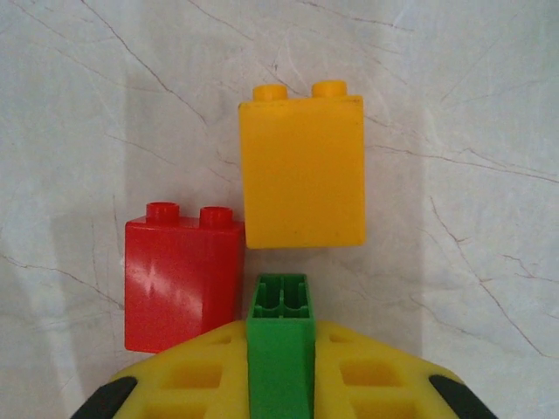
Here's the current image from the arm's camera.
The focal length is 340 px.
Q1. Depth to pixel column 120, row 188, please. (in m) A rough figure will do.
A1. ~0.11 m

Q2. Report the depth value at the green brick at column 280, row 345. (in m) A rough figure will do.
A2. ~0.08 m

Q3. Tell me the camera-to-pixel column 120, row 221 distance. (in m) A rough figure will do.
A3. ~0.11 m

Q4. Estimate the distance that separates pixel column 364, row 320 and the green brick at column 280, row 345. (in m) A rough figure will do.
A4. ~0.04 m

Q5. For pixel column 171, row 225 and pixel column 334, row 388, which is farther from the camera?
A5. pixel column 171, row 225

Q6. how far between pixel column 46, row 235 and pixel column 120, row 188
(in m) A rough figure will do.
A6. ~0.03 m

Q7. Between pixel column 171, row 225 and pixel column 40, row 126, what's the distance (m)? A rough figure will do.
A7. ~0.06 m

